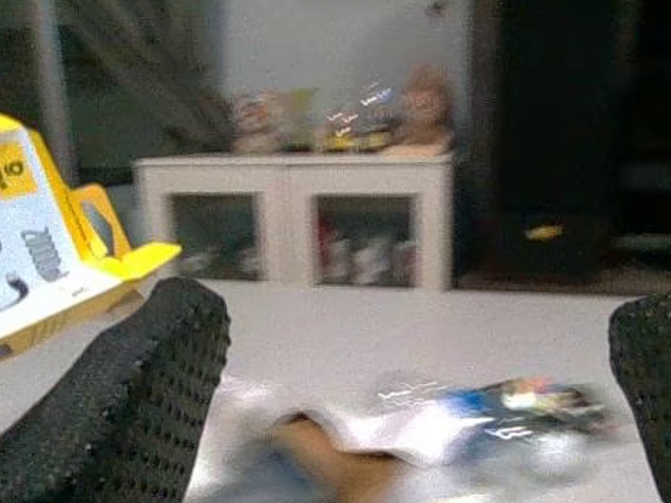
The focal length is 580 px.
Query: In the actual world, the spot at <462, 432> is how far from the spot at <643, 300>, in centimetres? Format: JSON
Result: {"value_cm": 32.1}
Query: Looking at this photo, what's the depth of the spot at <643, 300>, in centimetres? Format: JSON
Result: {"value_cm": 9.2}
Query: please estimate depth for the spot at <397, 440>
[centimetres] Format: JSON
Result: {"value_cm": 33.3}
Query: Give the depth of the spot at <499, 449> relative to the camera. [centimetres] Format: JSON
Result: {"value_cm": 38.5}
Query: From where this photo was taken, how far away is the spot at <208, 318>, in centimetres? Format: JSON
Result: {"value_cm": 9.1}
